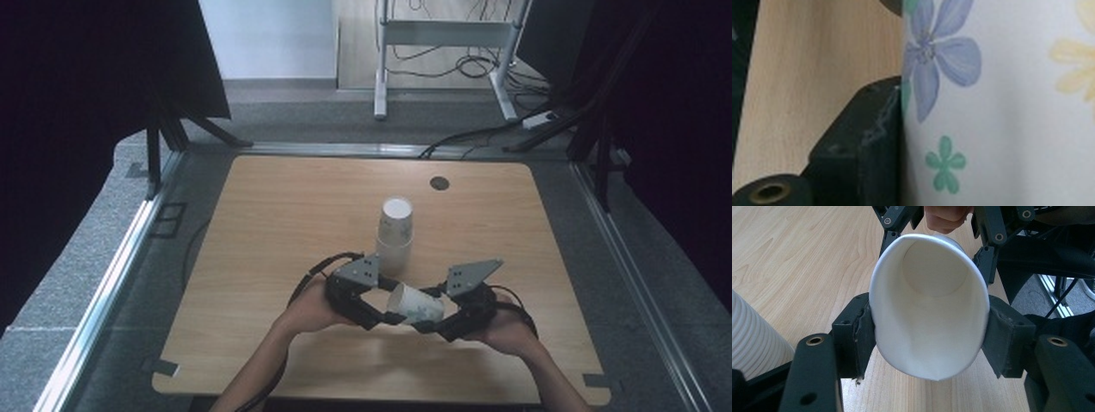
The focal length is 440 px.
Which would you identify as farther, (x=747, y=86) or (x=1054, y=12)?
(x=747, y=86)

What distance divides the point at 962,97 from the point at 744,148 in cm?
17.5

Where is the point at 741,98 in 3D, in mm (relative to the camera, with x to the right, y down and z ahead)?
(-108, -3, 301)

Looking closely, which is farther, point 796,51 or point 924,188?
point 796,51

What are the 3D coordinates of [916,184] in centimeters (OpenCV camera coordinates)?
(0.1, 1.4, 7.9)

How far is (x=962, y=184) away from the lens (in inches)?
2.82

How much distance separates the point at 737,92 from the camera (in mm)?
310

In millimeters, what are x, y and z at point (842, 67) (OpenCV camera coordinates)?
(-36, -19, 240)

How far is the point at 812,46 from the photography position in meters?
0.251

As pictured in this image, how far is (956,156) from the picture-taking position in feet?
0.238

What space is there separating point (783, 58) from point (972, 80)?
0.196 m

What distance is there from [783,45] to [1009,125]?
210 millimetres

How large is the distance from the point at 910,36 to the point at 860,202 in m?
0.033

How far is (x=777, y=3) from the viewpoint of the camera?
275mm

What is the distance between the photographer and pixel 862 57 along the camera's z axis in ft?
0.791

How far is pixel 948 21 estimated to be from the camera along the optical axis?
7.6cm

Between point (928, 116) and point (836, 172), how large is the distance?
0.018 metres

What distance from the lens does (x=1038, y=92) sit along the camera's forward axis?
0.067 metres

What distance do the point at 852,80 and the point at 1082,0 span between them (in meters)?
0.176

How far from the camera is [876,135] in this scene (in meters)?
0.076
